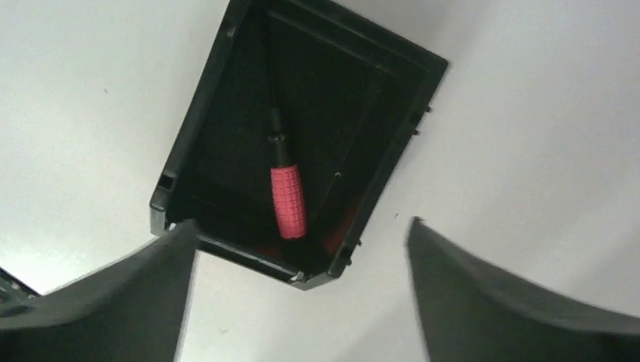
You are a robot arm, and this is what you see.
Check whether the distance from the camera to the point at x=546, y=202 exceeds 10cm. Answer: Yes
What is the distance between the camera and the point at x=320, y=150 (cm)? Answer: Close to 29.9cm.
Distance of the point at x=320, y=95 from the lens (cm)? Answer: The point at x=320, y=95 sits about 28.8cm away.
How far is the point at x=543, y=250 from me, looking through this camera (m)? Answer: It's 0.351m away.
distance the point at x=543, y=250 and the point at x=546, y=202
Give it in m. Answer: About 0.043m.
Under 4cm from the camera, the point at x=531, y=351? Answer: No
